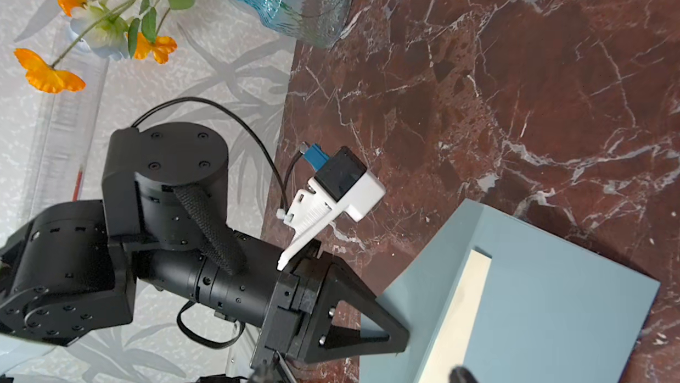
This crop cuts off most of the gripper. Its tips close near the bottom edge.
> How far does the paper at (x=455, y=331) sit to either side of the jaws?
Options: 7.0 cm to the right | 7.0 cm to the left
7.0 cm to the right
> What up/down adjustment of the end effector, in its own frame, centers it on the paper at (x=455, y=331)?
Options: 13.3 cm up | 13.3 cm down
13.3 cm down
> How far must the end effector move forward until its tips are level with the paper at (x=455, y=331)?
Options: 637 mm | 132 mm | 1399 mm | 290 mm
132 mm
